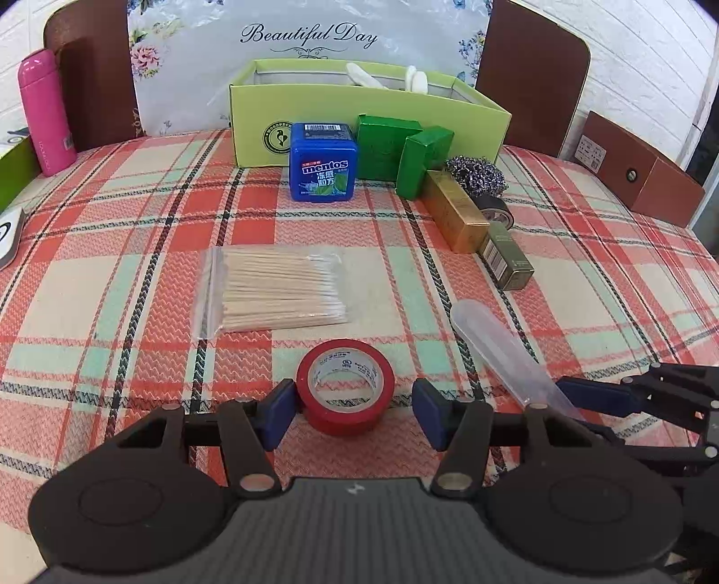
How far does the camera sit from the olive box located at column 506, row 261, in centimeters? Answer in JSON.
Answer: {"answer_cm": 22.7}
What's the depth to the red tape roll located at column 345, row 387, in centimeters? Answer in JSON.
Answer: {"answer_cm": 16.6}
whats closer to the camera the light green open box located at column 322, row 103 or the spot at pixel column 329, row 418
Answer in JSON.
Answer: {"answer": "spot at pixel column 329, row 418"}
Checking: how far is the spot at pixel column 131, row 437 from my camera right now, in centimeters? Answer in JSON.
Answer: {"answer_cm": 6.9}
Which sits in front relative to the camera, the cotton swab bag located at column 279, row 292 or the gold box located at column 454, row 214? Answer in JSON.
Answer: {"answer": "cotton swab bag"}
More than 50 centimetres between the camera and the spot at pixel column 303, row 288? Answer in JSON.
Answer: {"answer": false}
How far is the red tape roll located at column 345, row 387 away from the spot at pixel column 329, row 418, in centimeters? Answer in JSON.
Answer: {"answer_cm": 3.2}
